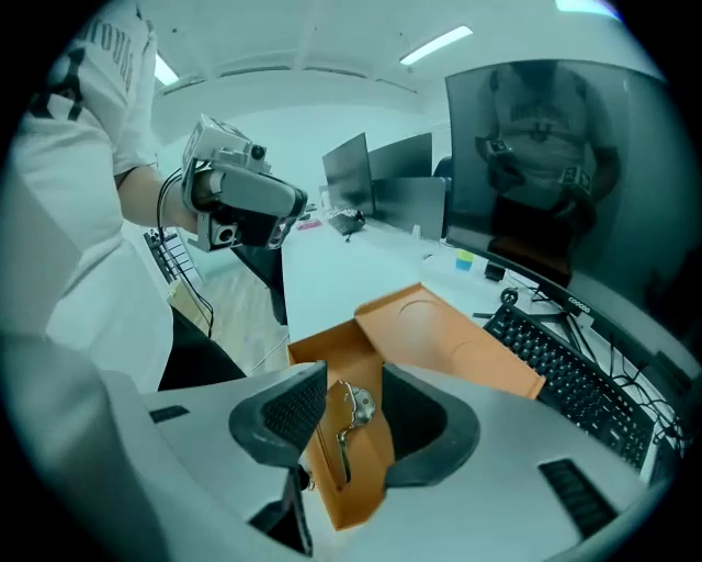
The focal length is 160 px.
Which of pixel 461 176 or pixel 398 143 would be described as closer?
pixel 461 176

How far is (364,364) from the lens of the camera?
261 millimetres

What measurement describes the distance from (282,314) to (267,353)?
53.0 cm

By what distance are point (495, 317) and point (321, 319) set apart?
35.4 centimetres

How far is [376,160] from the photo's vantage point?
0.994 metres

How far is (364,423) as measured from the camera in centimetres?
18.6

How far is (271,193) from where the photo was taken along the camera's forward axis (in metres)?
0.118

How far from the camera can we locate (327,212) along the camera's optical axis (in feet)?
5.169

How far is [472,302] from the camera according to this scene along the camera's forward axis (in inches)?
13.19

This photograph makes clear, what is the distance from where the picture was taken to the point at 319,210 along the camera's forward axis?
1761 millimetres

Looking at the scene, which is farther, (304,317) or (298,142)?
(298,142)

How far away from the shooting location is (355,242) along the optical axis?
0.748 meters

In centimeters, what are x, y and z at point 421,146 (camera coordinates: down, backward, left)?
(-66.6, -65.8, -33.3)

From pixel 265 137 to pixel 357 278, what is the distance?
3230 mm

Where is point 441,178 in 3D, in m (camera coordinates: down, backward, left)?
(-0.362, -0.492, -0.306)

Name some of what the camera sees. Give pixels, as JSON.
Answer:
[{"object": "dark monitor", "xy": [548, 165]}, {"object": "black keyboard", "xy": [570, 373]}]

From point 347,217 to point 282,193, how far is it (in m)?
0.992

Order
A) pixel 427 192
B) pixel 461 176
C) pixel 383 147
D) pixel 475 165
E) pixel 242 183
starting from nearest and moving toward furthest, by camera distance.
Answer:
pixel 242 183 < pixel 475 165 < pixel 461 176 < pixel 427 192 < pixel 383 147
